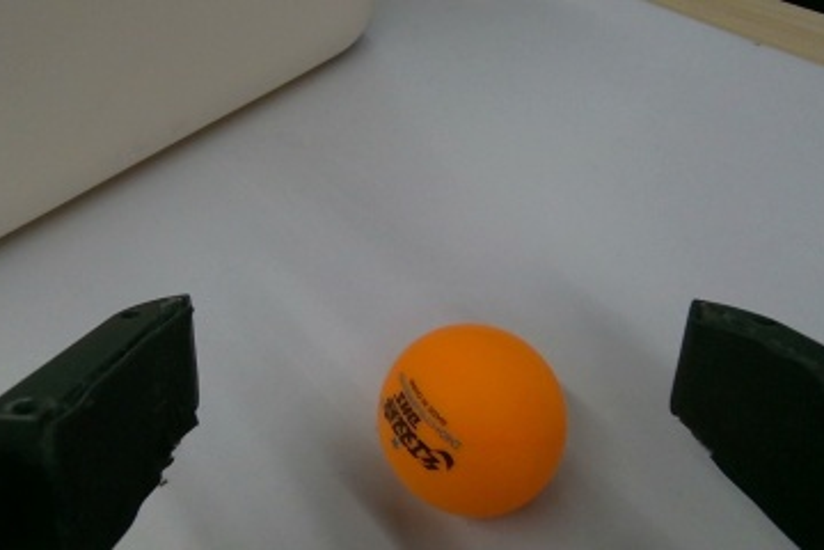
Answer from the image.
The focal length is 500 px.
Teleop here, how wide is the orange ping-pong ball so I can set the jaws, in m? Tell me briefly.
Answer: Maybe 0.038 m.
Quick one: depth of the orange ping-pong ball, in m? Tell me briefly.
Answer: Its depth is about 0.092 m.
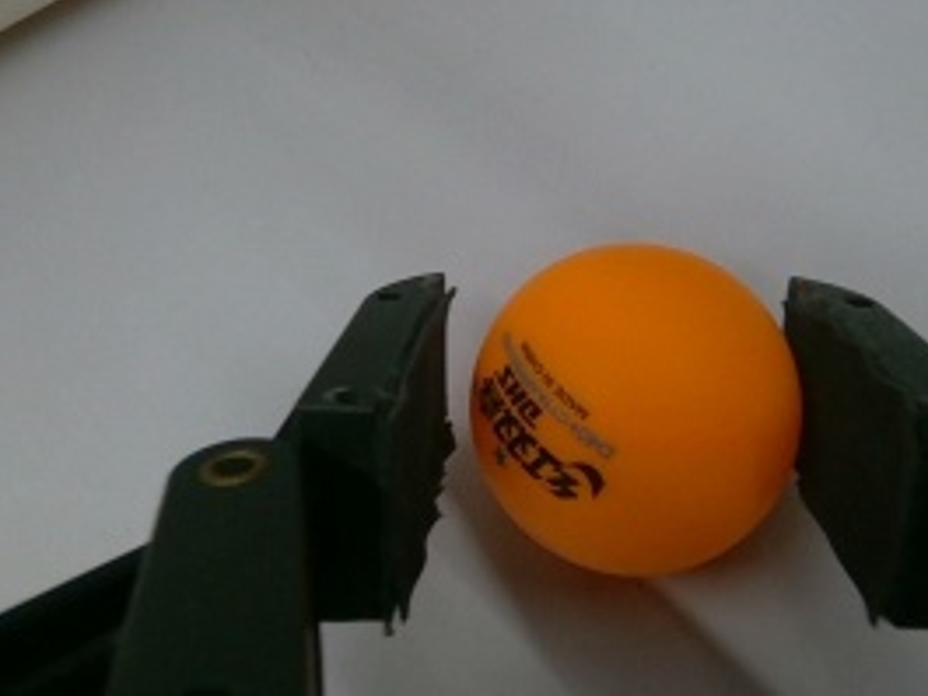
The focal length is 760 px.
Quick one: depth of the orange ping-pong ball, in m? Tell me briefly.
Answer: Its depth is about 0.067 m.
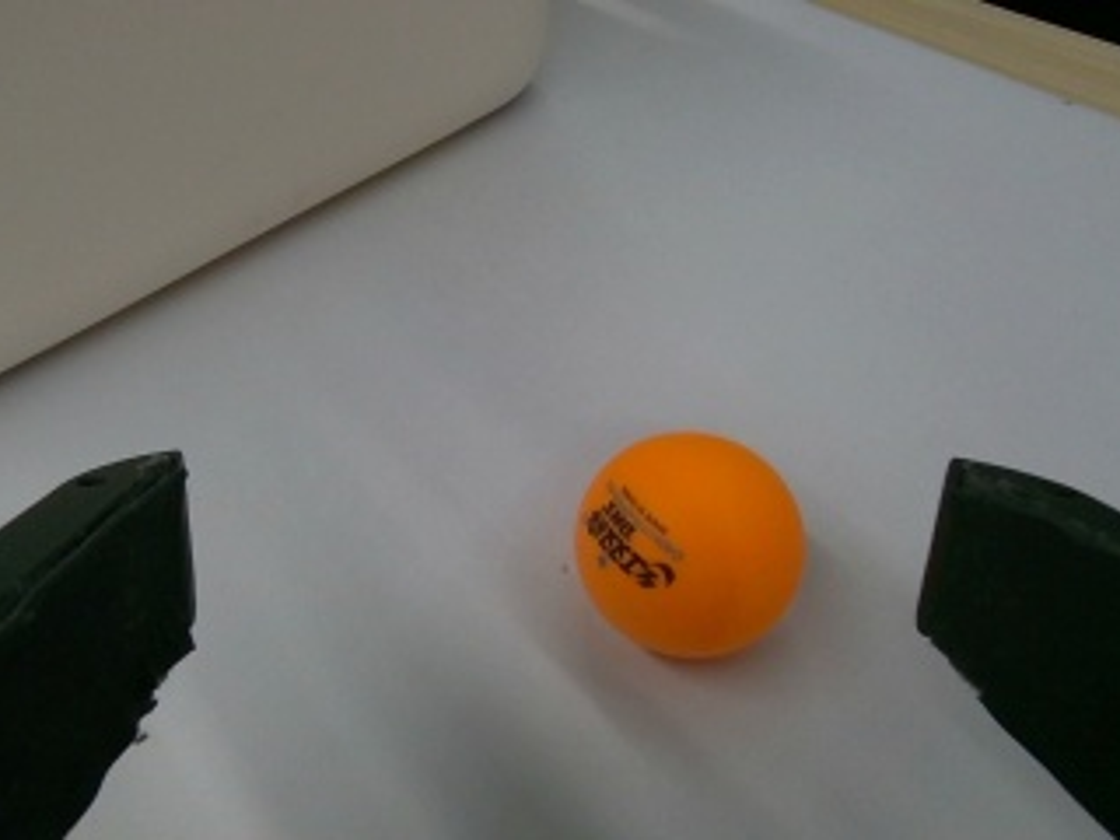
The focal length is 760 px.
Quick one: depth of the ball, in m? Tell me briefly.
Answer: Its depth is about 0.121 m.
